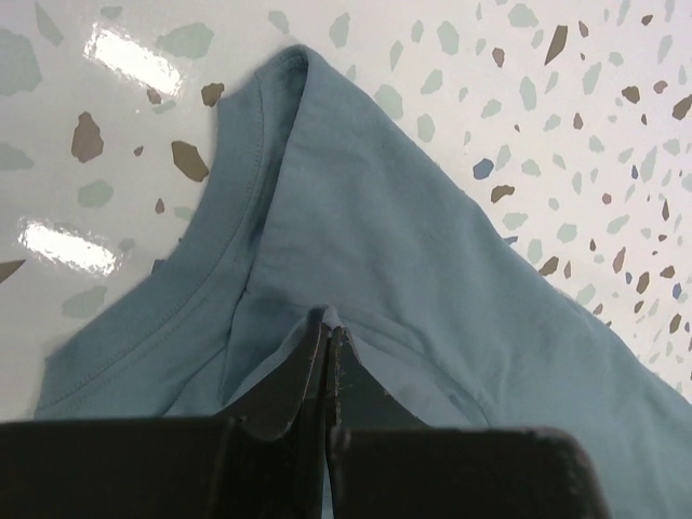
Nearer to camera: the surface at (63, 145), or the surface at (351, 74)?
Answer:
The surface at (63, 145) sits closer.
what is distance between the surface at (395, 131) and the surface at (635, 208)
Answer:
About 22.7 centimeters, straight-line.
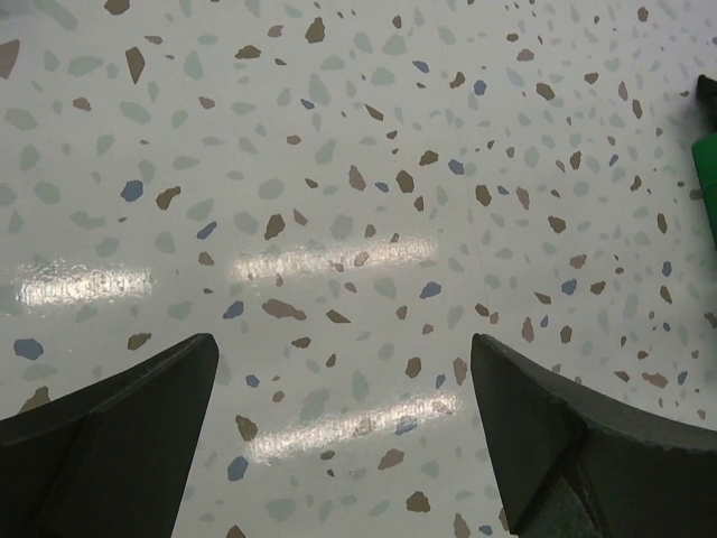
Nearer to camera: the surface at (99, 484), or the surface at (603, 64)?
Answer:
The surface at (99, 484) sits closer.
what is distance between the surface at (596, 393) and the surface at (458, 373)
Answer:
About 25.3 centimeters, straight-line.
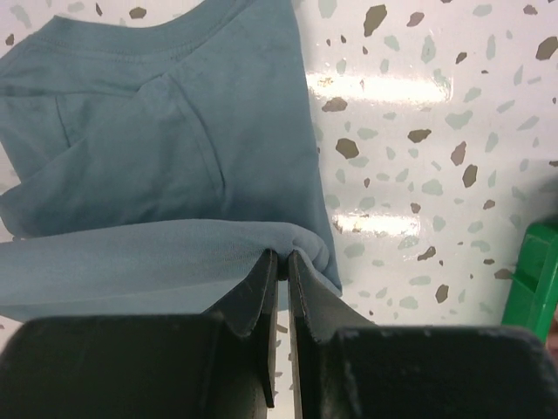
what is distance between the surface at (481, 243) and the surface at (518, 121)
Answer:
About 11.3 centimeters, straight-line.
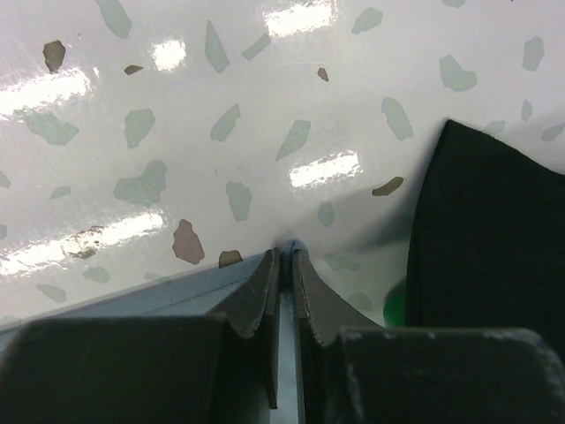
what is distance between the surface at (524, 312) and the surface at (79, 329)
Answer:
About 11.8 centimeters, straight-line.
